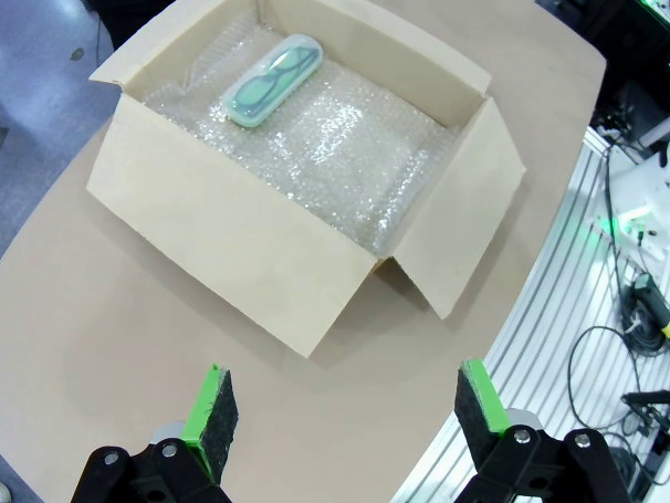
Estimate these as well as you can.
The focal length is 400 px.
I'm trying to tell which is farther from the camera, point <485, 492> or point <478, 329>.
Answer: Point <478, 329>
I'm trying to tell which is farther from the camera, point <124, 440> or point <584, 315>.
Answer: Point <584, 315>
I'm trying to tell which is farther from the camera, point <48, 170> or point <498, 211>.
Answer: Point <48, 170>
What's the range from the camera to point <28, 393>?
Answer: About 38.0 centimeters
What's the straight distance from point <584, 315> over to point <498, 211>?
Answer: About 37.6 centimeters
Give the 3D distance separating point <485, 492> and point <28, 393>.
Answer: About 53.5 centimeters
